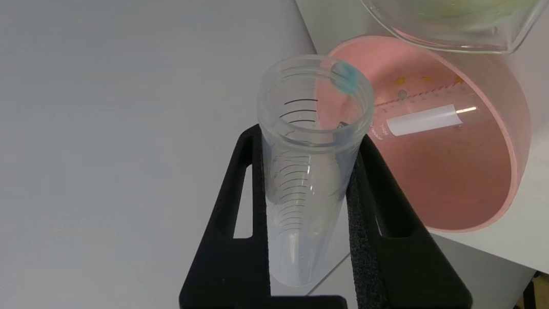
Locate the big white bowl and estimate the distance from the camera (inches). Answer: Big white bowl not visible.
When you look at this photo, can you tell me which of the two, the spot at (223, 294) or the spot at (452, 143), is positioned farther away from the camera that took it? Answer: The spot at (452, 143).
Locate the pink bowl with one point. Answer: (463, 185)
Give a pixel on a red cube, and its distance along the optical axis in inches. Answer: Not in frame.
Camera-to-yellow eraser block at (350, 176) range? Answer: Yellow eraser block not found.
